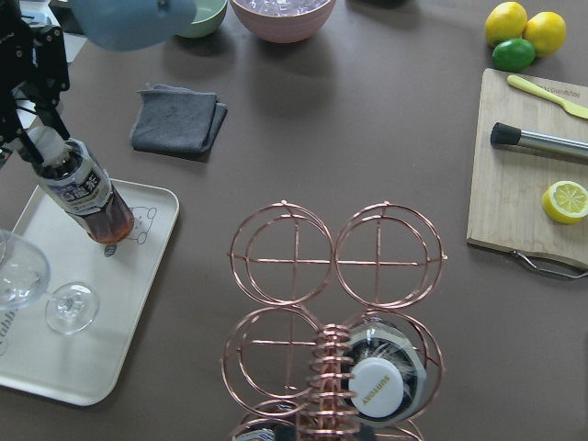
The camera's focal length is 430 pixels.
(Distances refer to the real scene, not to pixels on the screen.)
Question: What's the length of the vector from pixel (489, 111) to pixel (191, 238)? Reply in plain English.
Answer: Close to 20.2 inches.

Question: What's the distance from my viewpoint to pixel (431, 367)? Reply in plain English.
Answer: I'd say 20.8 inches.

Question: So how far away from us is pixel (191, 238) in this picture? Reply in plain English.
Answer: Its depth is about 24.0 inches.

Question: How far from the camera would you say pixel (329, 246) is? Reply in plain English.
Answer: 23.6 inches from the camera.

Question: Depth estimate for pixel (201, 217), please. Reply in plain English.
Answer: Depth: 24.5 inches.

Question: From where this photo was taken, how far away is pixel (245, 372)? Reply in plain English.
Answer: Somewhere near 20.7 inches.

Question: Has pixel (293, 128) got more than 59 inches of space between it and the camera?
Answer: no

